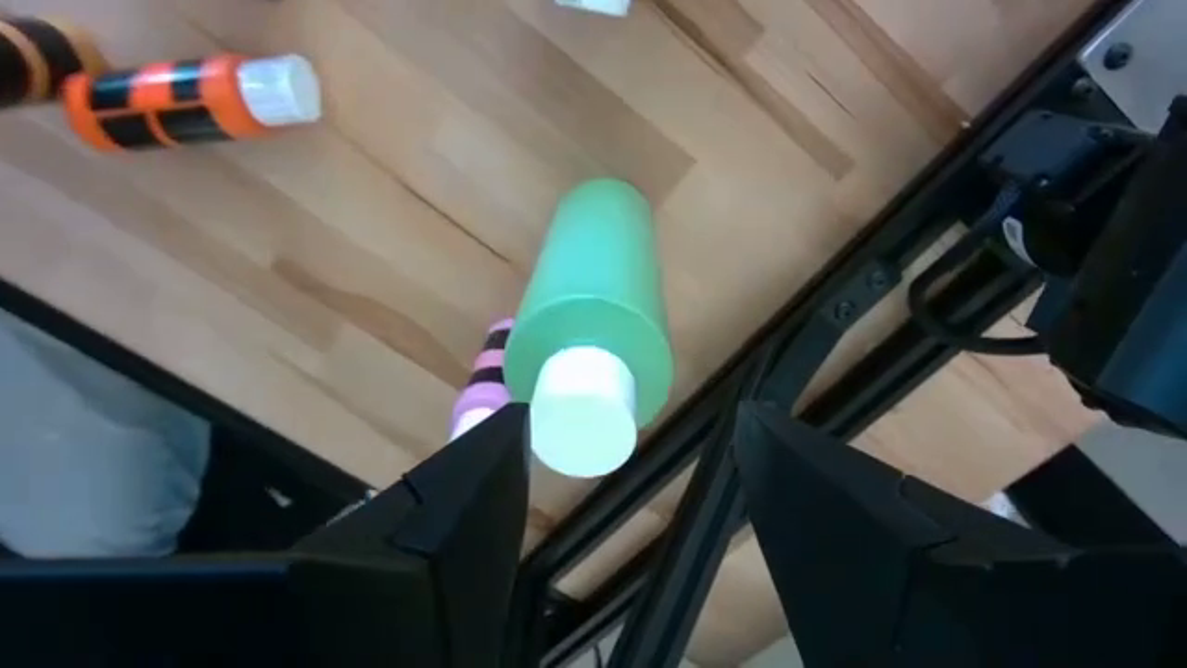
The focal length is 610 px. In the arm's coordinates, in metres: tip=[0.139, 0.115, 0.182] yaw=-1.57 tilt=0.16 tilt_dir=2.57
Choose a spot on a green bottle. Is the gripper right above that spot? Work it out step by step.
Green bottle: at (592, 295)
Spot straight below the gripper: (651, 169)
Offset right in the image ≈ -0.016 m
Offset up in the image ≈ -0.002 m
Image right, in the arm's axes = (cos(yaw), sin(yaw)) = (cos(-1.57), sin(-1.57)) = (0.001, -1.000)
Image up, in the arm's axes = (-sin(yaw), cos(yaw)) = (1.000, 0.001)
Move = offset right × image right + offset up × image up = -0.016 × (0.001, -1.000) + (-0.002) × (1.000, 0.001) = (-0.002, 0.016) m
Target = tip + move = (0.139, 0.115) + (-0.002, 0.016) = (0.137, 0.131) m
Length of the move = √((-0.002)² + 0.016²) = 0.016 m
Lined up (within 0.02 m)? 0.016 < 0.02, so yes
